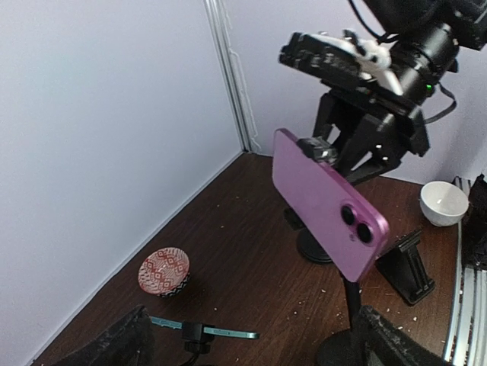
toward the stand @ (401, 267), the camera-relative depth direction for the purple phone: farther
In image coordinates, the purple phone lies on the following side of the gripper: right.
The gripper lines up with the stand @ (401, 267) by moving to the right.
